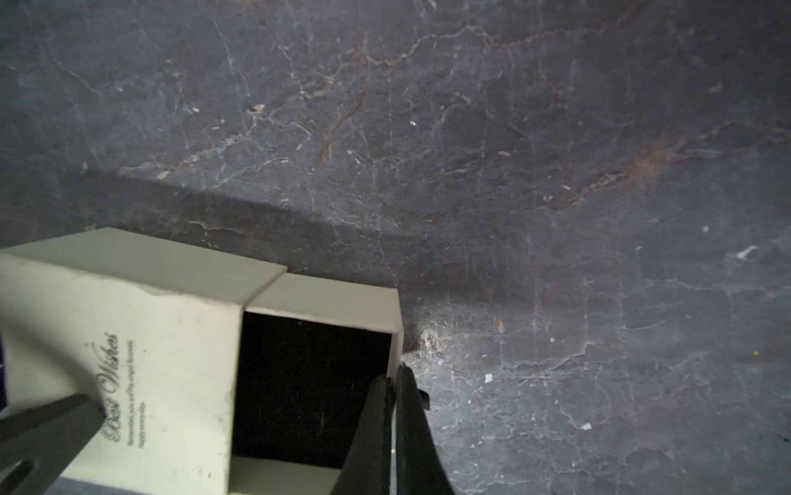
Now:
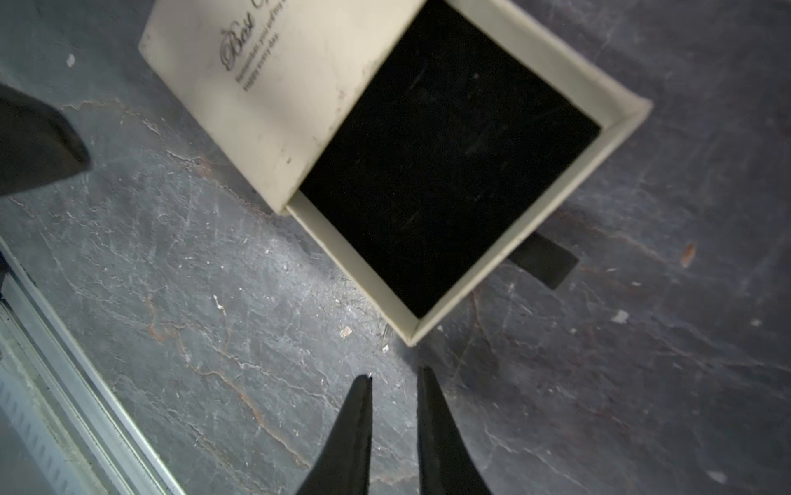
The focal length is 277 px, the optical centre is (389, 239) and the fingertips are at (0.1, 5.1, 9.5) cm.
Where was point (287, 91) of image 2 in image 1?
[176, 435]
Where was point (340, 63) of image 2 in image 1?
[205, 401]
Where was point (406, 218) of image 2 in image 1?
[318, 424]
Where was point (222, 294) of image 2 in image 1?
out of view
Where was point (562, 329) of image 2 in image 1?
[463, 405]
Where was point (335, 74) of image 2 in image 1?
[206, 409]
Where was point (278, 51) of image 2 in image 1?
[151, 413]
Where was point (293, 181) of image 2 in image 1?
[222, 486]
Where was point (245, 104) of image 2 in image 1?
[148, 457]
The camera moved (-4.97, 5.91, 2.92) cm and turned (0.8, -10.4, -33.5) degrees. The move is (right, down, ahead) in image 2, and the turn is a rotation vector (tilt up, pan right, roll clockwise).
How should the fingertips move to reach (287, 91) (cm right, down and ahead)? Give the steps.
Same point in image 1: (176, 435)
Lens distortion: small, but non-square pixels can throw off triangulation
Depth by eye ≈ 8.1 cm
Right of the camera ≈ -3.0 cm
Down from the camera ≈ -4.1 cm
From the fingertips = (right, down, depth) - fingertips = (-3.0, -4.1, 8.1) - (0.1, 5.1, 9.5) = (-3.1, -9.2, -1.4) cm
Would closing now pinch that exact spot? no
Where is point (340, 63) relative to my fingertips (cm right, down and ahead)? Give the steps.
Same point in image 1: (205, 401)
Lens distortion: small, but non-square pixels can throw off triangulation
Depth by eye ≈ 7.5 cm
Right of the camera ≈ -1.3 cm
Down from the camera ≈ -4.5 cm
From the fingertips = (right, down, depth) - fingertips = (-1.3, -4.5, 7.5) - (0.1, 5.1, 9.5) = (-1.4, -9.6, -2.0) cm
Would closing now pinch that exact spot? no
